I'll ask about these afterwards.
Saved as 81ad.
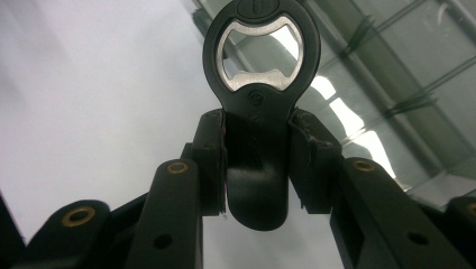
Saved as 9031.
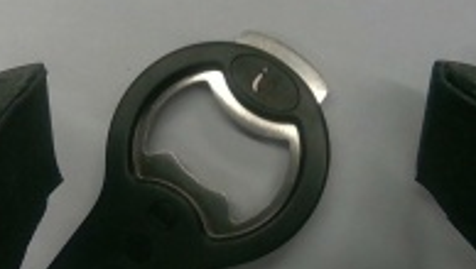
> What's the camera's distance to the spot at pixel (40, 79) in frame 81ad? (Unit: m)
0.217m, roughly.
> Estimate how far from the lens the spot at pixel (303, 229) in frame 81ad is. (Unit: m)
It's about 0.167m away.
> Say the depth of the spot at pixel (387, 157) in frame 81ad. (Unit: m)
Close to 0.156m.
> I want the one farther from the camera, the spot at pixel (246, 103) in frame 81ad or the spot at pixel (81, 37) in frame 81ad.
The spot at pixel (81, 37) in frame 81ad is deeper.
